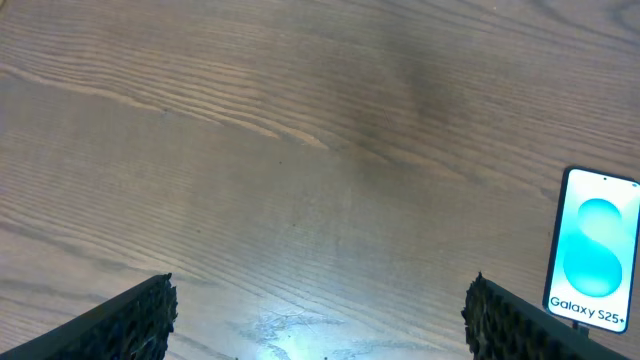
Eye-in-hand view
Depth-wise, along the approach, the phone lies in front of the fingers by 191 millimetres.
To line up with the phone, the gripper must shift right.
